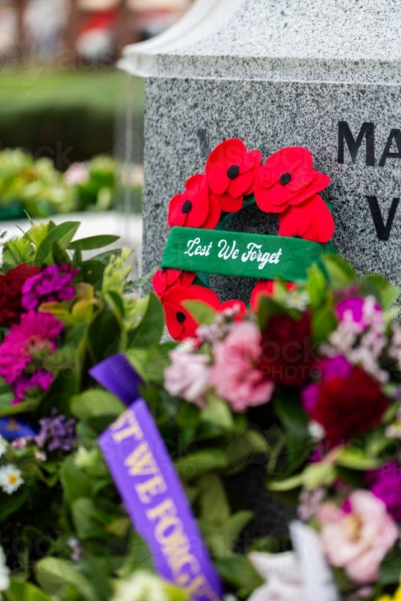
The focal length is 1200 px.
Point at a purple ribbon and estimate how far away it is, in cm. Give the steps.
Pixel: (118, 377)
Endpoints: (98, 363), (139, 396)
Apparent span = √((139 - 98)² + (396 - 363)²) = 53 px
Real span ≈ 5.2 cm
Distance from the camera = focal length × real span / apparent span = 1200 × 5.2 / 53 = 117.7 cm
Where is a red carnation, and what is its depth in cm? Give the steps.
Pixel: (346, 405)
Endpoints: (308, 412), (385, 398)
Apparent span = √((385 - 308)² + (412 - 398)²) = 78 px
Real span ≈ 7.1 cm
Distance from the camera = focal length × real span / apparent span = 1200 × 7.1 / 78 = 109.2 cm
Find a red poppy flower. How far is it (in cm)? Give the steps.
Pixel: (288, 180)
Endpoints: (256, 201), (312, 163)
Apparent span = √((312 - 256)² + (201 - 163)²) = 68 px
Real span ≈ 8.9 cm
Distance from the camera = focal length × real span / apparent span = 1200 × 8.9 / 68 = 157.1 cm
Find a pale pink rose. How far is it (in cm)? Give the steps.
Pixel: (240, 368)
Endpoints: (237, 324), (243, 410)
Apparent span = √((243 - 237)² + (410 - 324)²) = 86 px
Real span ≈ 8.1 cm
Distance from the camera = focal length × real span / apparent span = 1200 × 8.1 / 86 = 113.0 cm
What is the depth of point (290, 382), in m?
1.126
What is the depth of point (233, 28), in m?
1.748
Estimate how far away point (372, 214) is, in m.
1.588
